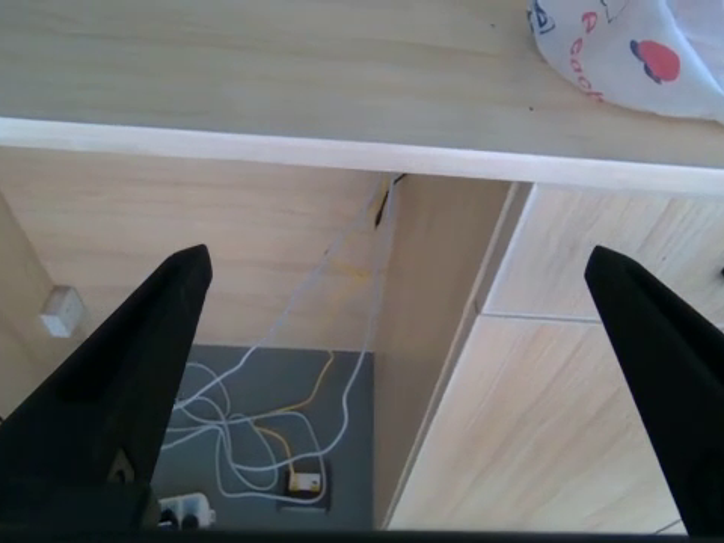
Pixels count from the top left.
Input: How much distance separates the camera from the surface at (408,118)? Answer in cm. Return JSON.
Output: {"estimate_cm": 29.9}
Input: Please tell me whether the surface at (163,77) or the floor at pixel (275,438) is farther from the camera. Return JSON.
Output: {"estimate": "floor at pixel (275,438)"}
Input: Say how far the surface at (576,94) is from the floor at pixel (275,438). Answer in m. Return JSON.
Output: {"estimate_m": 0.963}
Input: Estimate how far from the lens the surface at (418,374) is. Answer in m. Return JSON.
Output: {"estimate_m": 0.596}
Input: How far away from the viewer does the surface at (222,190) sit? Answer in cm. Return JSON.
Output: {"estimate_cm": 87.7}
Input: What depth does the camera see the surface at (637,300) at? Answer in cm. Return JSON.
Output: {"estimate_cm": 10.7}
